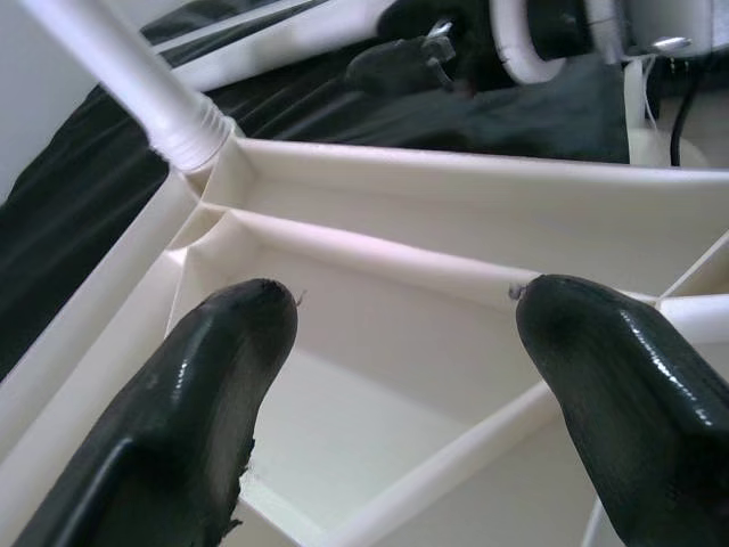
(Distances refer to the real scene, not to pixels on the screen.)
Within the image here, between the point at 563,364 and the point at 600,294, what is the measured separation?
1.5 centimetres

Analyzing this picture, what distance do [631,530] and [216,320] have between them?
0.07 metres

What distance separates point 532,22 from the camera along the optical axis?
190mm

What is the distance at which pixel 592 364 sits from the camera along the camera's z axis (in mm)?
74

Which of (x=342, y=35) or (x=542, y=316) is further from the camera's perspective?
(x=342, y=35)

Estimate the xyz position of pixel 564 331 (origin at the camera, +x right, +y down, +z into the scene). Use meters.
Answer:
(0.036, 0.010, 0.084)

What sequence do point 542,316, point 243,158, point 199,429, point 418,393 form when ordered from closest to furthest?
1. point 199,429
2. point 542,316
3. point 418,393
4. point 243,158

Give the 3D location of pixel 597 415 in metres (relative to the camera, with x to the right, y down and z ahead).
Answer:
(0.037, 0.023, 0.074)

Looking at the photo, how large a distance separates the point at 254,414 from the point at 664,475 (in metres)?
0.07

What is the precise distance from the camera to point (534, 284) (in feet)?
0.32

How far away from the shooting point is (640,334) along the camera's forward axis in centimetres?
6.7

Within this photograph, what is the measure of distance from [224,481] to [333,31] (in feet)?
1.34

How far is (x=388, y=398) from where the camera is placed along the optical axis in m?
0.20

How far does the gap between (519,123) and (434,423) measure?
196 mm

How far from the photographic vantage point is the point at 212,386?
64mm

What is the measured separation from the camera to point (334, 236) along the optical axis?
8.95 inches

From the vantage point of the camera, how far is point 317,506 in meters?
0.19

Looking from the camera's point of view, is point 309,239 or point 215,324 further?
point 309,239

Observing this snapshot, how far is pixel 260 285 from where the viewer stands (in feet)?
0.31

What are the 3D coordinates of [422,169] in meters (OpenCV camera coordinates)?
(0.025, -0.050, 0.222)

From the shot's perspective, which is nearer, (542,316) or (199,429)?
(199,429)

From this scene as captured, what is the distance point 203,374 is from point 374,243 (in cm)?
15.5

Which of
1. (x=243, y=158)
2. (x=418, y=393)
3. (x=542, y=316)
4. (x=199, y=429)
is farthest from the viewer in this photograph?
(x=243, y=158)
